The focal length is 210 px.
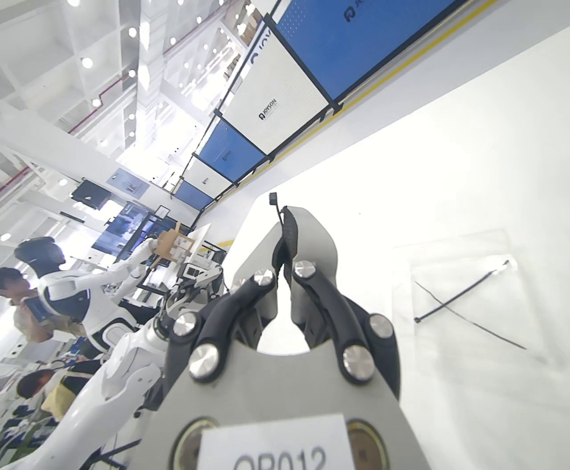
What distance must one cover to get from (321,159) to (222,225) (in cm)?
221.7

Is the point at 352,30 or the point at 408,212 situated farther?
the point at 352,30

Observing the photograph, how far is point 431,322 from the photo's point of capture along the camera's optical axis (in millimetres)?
201

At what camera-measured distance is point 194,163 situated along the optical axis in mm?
3847

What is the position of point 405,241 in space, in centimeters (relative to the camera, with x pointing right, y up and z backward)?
(15.7, -2.2, -26.8)

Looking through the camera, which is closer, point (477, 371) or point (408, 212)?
point (477, 371)

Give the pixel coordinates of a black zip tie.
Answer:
[271, 198]

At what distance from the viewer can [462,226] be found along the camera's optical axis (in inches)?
8.91

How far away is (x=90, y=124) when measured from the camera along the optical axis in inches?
186.41

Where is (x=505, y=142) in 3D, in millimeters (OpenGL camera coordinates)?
(256, 96, -235)

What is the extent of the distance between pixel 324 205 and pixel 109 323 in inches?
73.11

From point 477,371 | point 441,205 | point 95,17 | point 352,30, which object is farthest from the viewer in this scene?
point 95,17

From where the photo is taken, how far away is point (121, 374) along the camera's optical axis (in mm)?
376

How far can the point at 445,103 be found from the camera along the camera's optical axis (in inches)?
12.92

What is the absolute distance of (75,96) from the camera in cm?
428.3

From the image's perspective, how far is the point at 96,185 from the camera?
13.877 ft

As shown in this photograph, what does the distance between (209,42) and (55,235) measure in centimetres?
587.2

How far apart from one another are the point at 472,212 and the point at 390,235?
0.299ft

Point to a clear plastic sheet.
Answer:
(484, 309)
